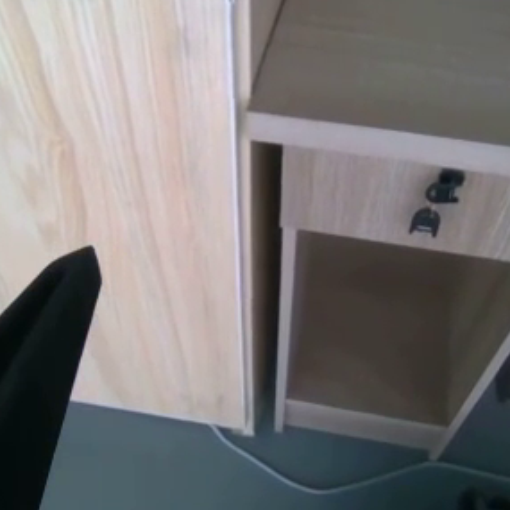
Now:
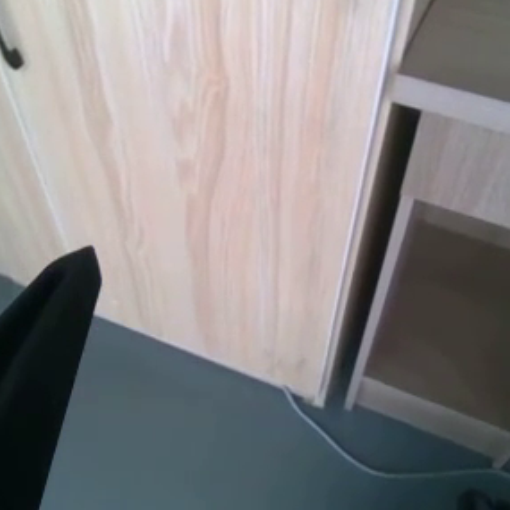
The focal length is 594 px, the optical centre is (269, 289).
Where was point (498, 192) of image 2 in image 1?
[377, 213]
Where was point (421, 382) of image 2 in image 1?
[344, 392]
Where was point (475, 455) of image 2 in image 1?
[410, 451]
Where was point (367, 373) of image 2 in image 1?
[290, 396]
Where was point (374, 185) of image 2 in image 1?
[252, 221]
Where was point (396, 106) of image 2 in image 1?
[255, 143]
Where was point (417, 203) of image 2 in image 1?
[300, 232]
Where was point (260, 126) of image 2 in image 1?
[117, 180]
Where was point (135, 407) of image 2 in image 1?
[54, 474]
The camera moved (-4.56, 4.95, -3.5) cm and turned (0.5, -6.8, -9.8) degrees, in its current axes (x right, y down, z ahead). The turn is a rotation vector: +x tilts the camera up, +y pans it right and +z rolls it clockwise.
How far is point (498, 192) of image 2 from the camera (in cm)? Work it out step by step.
Same point in image 1: (377, 213)
Lens distortion: small
Without the rotation = (377, 213) rotated by (-0.5, 6.8, 9.8) degrees = (463, 242)
Shift in y = 242 − 192 = 50 px
Pixels from centre = 242 − 289 = -47 px
Depth = (focal length × move down − pixels from centre × move ahead) / shift = (594 × 4.95 − (-47) × (-3.5)) / 50 = (2940.3 − 164.5) / 50 = 2775.8 / 50 = 55.5 cm
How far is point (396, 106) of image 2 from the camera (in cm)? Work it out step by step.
Same point in image 1: (255, 143)
Lens distortion: small
Without the rotation = (255, 143) rotated by (-0.5, 6.8, 9.8) degrees = (350, 153)
Shift in y = 153 − 106 = 47 px
Pixels from centre = 153 − 289 = -136 px
Depth = (focal length × move down − pixels from centre × move ahead) / shift = (594 × 4.95 − (-136) × (-3.5)) / 47 = (2940.3 − 476) / 47 = 2464.3 / 47 = 52.4 cm
